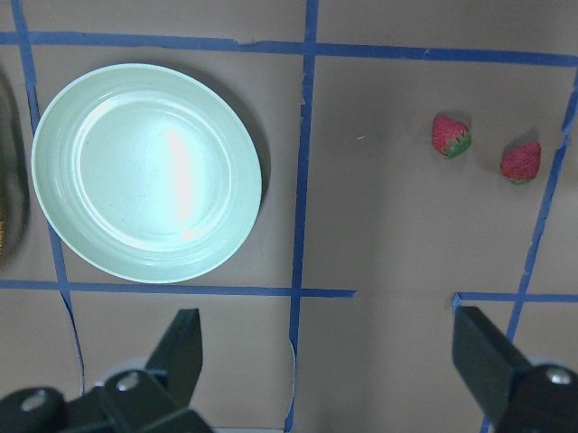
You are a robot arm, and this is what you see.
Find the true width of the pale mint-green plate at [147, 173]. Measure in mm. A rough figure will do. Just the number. 197
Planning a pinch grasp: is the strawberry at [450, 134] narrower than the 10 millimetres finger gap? no
